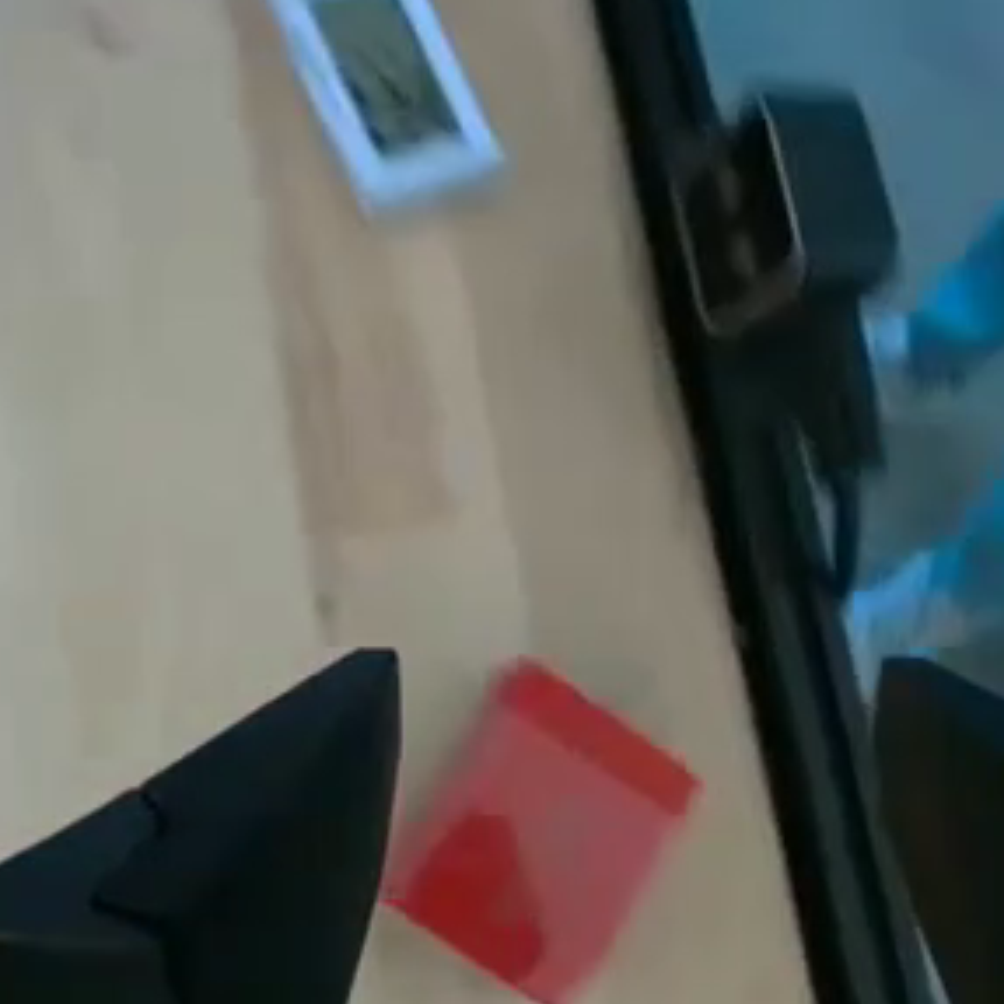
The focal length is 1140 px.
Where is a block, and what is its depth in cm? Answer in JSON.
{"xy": [526, 837], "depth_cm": 21.9}
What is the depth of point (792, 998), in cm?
25.2
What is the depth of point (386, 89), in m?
0.27
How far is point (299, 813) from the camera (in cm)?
7.6
